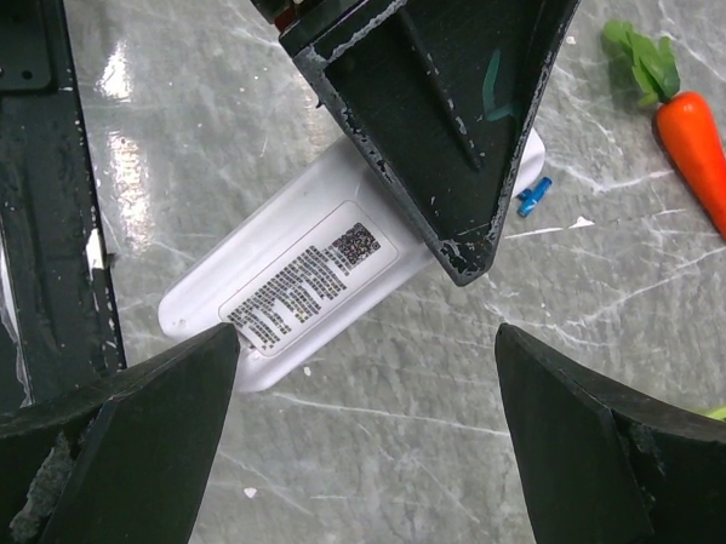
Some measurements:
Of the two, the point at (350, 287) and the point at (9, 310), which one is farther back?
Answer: point at (9, 310)
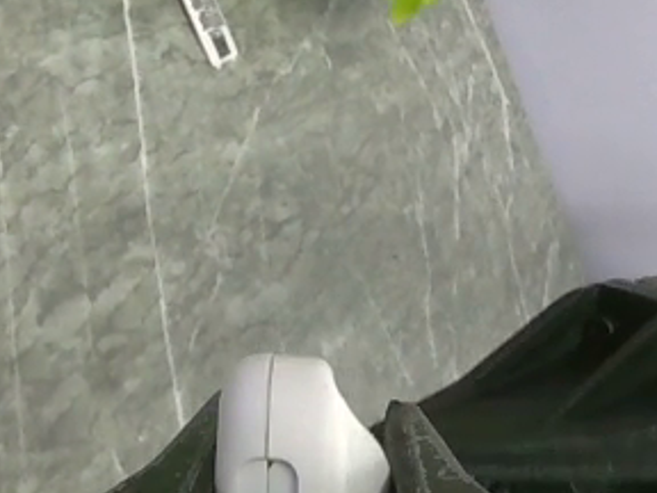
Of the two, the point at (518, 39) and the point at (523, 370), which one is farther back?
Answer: point at (518, 39)
